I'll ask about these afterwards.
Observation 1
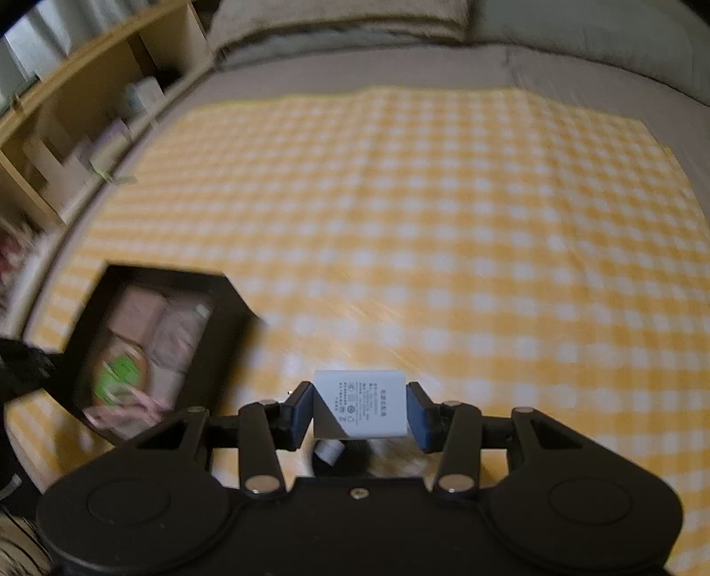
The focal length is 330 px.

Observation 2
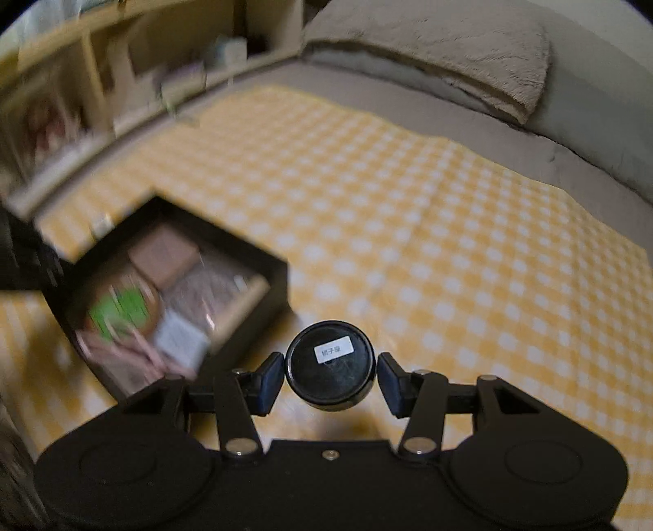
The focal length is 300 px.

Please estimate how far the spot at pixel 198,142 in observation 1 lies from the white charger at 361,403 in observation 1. Around 0.608 meters
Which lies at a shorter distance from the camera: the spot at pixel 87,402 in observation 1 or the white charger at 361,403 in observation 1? The white charger at 361,403 in observation 1
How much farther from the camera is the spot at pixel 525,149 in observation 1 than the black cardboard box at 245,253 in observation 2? 0.089 meters
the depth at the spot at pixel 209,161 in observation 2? Around 0.435 meters
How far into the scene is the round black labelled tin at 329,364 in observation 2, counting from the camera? Around 0.140 meters
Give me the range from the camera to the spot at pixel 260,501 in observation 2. Around 0.041 meters
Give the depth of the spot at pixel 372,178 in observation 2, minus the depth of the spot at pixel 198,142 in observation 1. -0.074 meters
